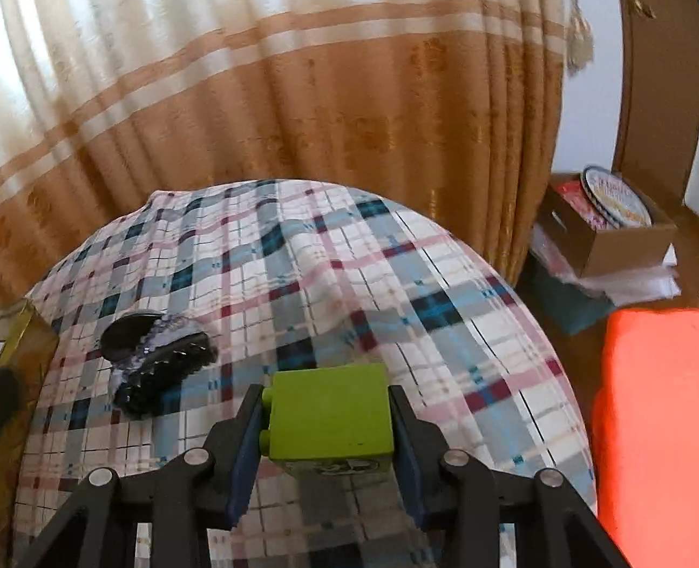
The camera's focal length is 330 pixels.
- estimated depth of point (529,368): 13.5 centimeters.
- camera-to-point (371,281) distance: 19.1 centimeters.
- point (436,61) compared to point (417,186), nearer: Point (436,61).
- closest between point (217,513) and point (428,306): Point (217,513).
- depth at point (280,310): 19.7 centimeters.
